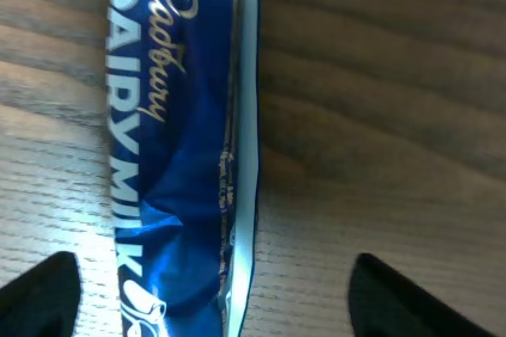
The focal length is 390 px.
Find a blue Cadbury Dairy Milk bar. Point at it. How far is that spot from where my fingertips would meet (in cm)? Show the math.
Where the fingertips would meet: pixel (207, 273), depth ≈ 9.5 cm
Blue Cadbury Dairy Milk bar: pixel (178, 124), depth ≈ 8.7 cm
Forward = object depth − fingertip depth = 8.7 − 9.5 = -0.8 cm
Right of the fingertips ≈ -0.6 cm
Down from the fingertips ≈ -3.6 cm
Straight-line distance = √(forward² + right² + down²) = √((-0.8)² + (-0.6)² + (-3.6)²) = 3.7 cm
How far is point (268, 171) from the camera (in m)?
0.114
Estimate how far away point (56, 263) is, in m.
0.085
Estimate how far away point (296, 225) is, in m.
0.119
